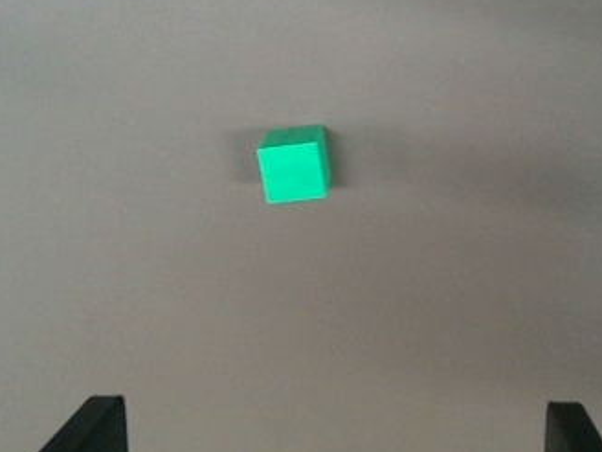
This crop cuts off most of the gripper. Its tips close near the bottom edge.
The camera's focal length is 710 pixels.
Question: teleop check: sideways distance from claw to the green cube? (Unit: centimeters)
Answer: left 4.1cm

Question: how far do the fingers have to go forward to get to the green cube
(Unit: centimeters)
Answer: about 24.9cm

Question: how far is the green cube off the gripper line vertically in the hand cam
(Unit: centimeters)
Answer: up 5.3cm

